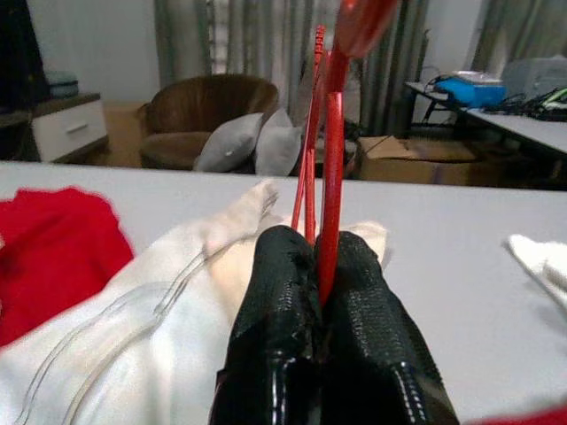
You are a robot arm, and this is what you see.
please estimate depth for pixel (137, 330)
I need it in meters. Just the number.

0.222

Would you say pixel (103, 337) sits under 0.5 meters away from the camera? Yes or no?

Yes

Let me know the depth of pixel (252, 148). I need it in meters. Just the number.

1.244

